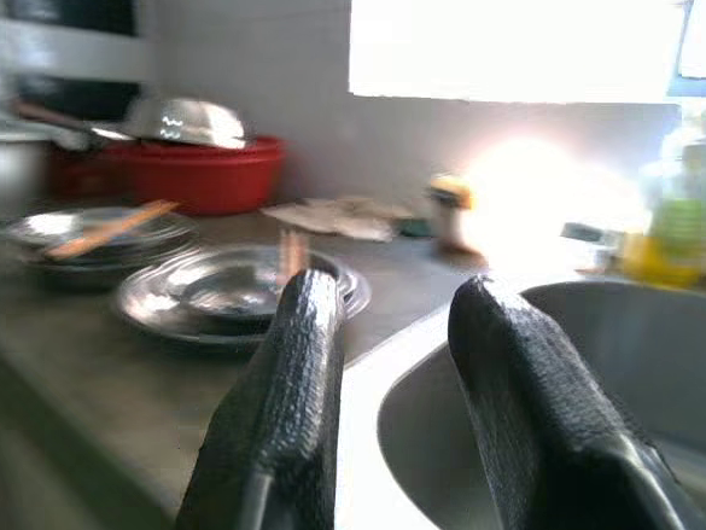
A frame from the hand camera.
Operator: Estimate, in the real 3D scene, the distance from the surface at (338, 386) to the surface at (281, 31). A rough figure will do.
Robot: 95 centimeters
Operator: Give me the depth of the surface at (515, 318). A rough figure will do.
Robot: 8 centimeters
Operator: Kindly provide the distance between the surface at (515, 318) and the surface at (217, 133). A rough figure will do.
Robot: 76 centimeters
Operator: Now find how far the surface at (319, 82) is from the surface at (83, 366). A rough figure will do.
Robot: 69 centimeters
